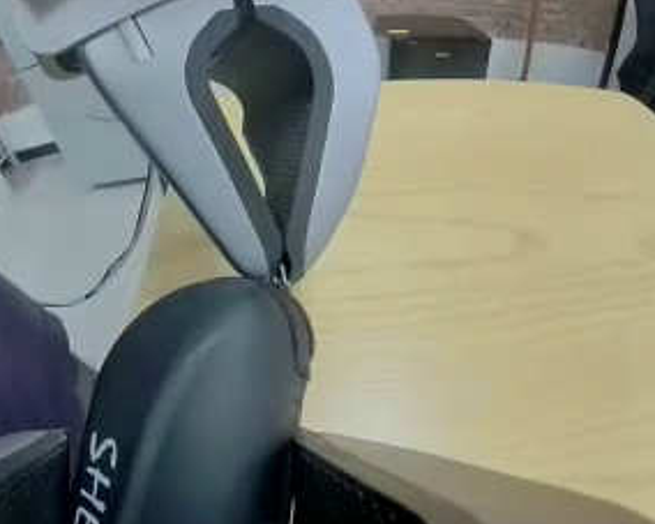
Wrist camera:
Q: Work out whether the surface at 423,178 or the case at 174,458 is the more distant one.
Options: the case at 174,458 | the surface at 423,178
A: the surface at 423,178
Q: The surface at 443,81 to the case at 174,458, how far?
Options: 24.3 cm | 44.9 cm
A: 44.9 cm
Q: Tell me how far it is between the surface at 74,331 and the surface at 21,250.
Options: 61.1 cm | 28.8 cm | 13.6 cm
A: 61.1 cm
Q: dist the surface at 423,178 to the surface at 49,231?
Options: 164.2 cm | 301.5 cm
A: 164.2 cm
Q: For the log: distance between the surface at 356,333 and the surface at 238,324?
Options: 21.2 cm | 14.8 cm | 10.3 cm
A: 10.3 cm
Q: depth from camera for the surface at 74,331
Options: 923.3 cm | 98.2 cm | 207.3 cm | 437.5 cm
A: 98.2 cm
